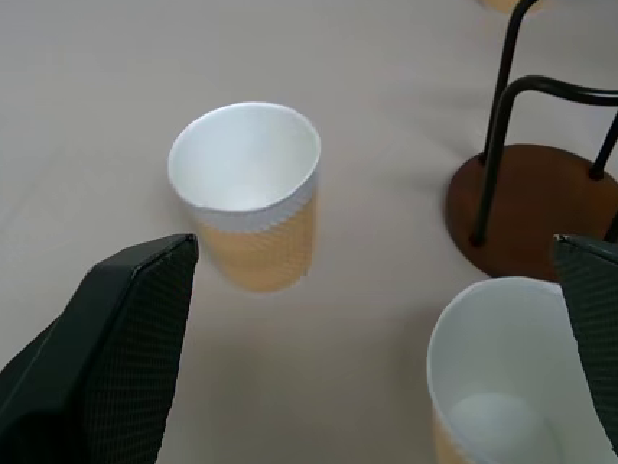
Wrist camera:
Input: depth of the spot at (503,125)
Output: Roughly 24.7 cm.
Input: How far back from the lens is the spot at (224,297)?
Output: 31.8 cm or so.
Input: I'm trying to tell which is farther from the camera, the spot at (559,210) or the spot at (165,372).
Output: That would be the spot at (559,210).
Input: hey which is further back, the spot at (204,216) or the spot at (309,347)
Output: The spot at (309,347) lies farther out.
